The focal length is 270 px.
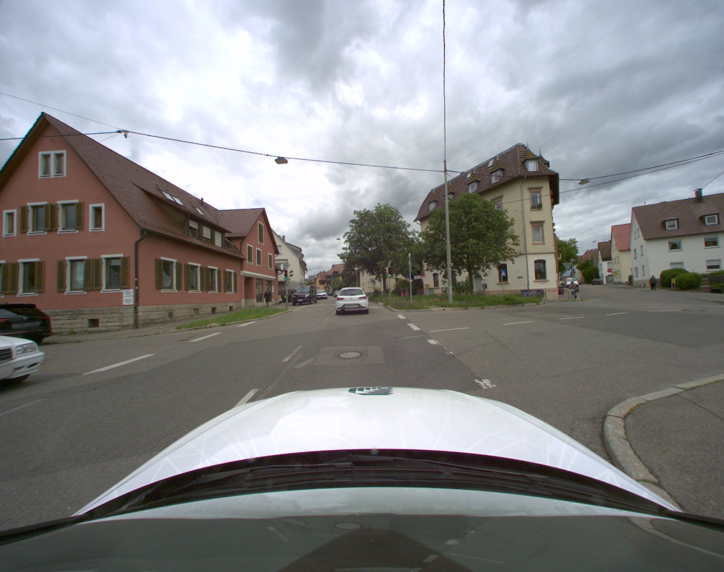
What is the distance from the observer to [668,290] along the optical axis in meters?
27.5

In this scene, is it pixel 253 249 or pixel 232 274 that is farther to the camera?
pixel 253 249

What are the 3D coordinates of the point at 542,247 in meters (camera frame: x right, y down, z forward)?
(16.70, -3.45, 25.74)

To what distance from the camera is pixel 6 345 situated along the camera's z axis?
461 cm

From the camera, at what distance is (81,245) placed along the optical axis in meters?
13.0

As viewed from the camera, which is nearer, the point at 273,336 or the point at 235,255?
the point at 273,336

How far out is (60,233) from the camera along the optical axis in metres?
13.0

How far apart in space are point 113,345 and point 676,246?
65446 mm

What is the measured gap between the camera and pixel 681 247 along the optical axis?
116 feet

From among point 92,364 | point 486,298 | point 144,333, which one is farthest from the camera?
point 486,298

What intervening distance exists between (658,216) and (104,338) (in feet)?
196

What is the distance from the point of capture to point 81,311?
41.8ft

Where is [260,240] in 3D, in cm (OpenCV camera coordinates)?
(-1035, -417, 2623)

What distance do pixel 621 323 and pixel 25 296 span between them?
2523cm

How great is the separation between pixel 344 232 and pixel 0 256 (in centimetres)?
2404

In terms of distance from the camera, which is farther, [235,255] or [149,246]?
[235,255]

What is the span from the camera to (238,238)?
22356mm

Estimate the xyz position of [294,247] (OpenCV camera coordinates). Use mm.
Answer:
(-12176, -6157, 45250)

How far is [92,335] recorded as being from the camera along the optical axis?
12.0m

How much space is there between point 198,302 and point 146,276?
13.5 feet

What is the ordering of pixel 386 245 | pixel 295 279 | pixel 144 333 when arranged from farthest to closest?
pixel 295 279 → pixel 386 245 → pixel 144 333

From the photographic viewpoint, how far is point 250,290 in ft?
80.9

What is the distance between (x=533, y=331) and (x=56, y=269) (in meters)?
20.5
